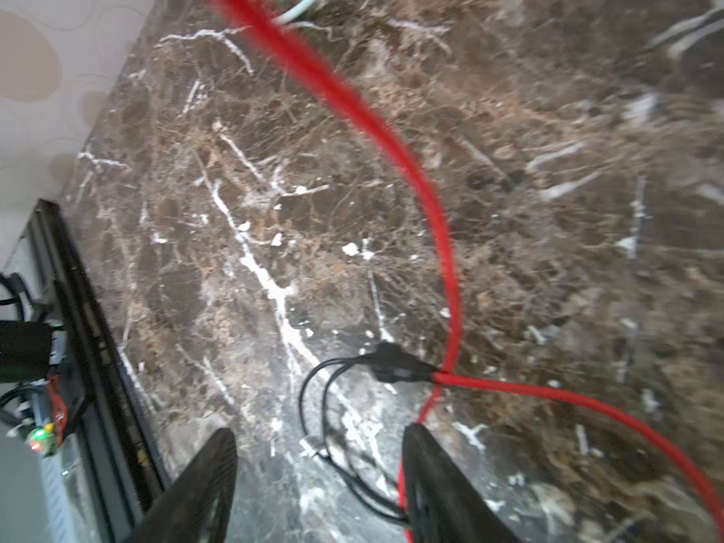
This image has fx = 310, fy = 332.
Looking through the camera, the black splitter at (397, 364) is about 16.7 cm away.
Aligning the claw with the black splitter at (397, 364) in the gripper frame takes 4.4 cm right and 3.2 cm down.
